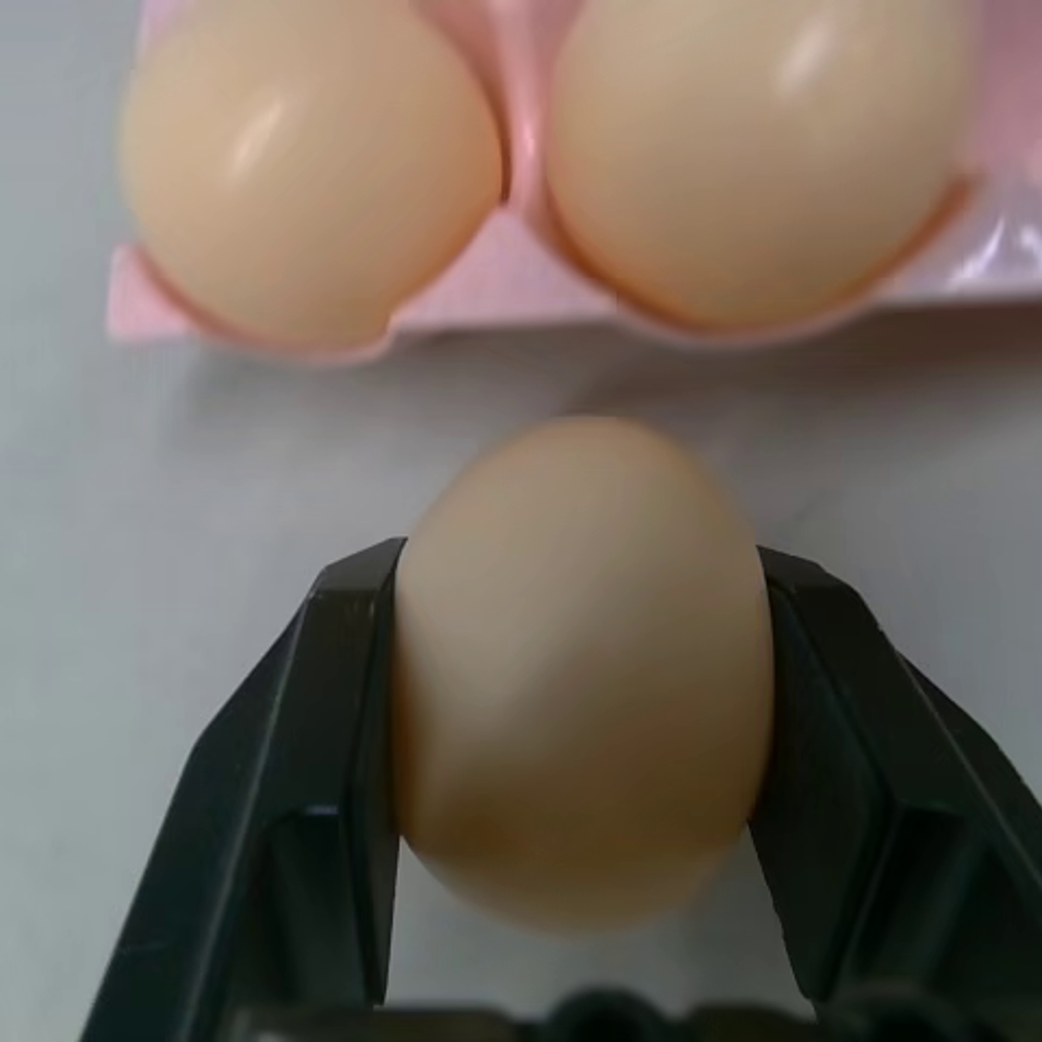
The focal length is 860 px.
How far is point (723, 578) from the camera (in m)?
0.07
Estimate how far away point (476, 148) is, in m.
0.08
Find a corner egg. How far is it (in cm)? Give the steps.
Position in the image: (311, 142)
Opposite edges: (122, 174), (502, 174)
Apparent size = 502 - 122 = 380 px
True size ≈ 3.7 cm
Distance from the camera = focal length * true size / apparent size = 860 * 3.7 / 380 = 8.4 cm
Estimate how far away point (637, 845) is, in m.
0.07
